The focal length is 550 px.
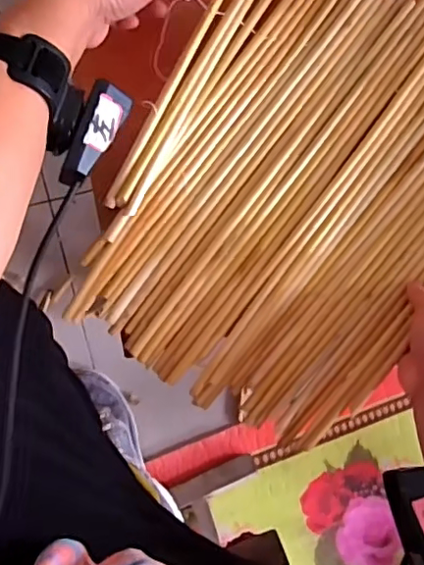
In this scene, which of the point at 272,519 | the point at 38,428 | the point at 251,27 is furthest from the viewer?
the point at 272,519

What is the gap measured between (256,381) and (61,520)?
0.199 meters

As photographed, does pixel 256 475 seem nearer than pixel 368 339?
No

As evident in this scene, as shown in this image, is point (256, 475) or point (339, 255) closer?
point (339, 255)

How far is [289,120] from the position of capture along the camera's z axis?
512 millimetres

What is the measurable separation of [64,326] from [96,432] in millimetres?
282

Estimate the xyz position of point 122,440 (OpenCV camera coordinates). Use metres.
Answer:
(-0.107, 0.186, 0.674)

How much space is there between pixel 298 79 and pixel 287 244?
0.525 ft

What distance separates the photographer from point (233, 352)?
494 millimetres

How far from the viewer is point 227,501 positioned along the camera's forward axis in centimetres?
76.3

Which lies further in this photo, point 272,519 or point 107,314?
point 272,519

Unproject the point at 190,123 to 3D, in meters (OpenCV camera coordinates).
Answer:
(-0.019, -0.143, 0.477)

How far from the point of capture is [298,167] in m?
0.510

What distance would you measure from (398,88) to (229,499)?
560mm

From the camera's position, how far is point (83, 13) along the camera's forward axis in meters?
0.350

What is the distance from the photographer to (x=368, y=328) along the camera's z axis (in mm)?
500

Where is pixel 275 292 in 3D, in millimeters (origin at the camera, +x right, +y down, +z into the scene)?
(58, 7, 501)

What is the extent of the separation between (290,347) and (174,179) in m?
0.185

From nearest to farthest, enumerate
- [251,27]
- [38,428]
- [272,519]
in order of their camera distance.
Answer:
[38,428]
[251,27]
[272,519]

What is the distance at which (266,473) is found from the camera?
2.509 ft

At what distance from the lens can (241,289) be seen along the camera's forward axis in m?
0.497

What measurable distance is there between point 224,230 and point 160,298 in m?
0.085

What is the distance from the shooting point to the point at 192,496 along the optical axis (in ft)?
2.349
